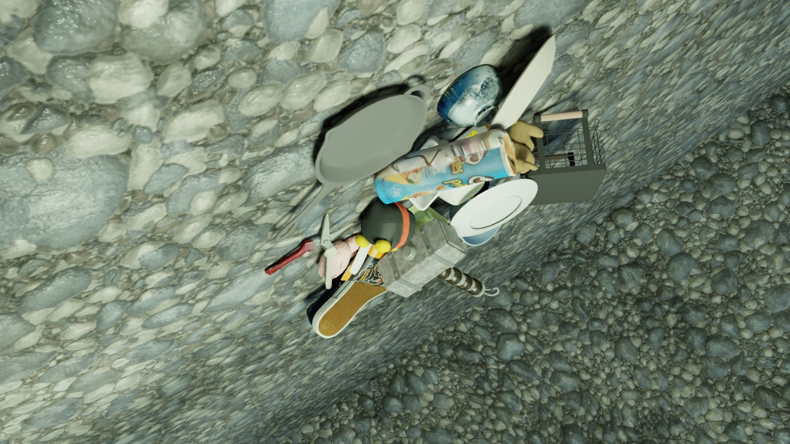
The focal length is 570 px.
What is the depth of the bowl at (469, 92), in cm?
90.8
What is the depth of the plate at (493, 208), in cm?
121.6
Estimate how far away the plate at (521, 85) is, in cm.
92.6
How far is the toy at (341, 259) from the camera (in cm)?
116.2
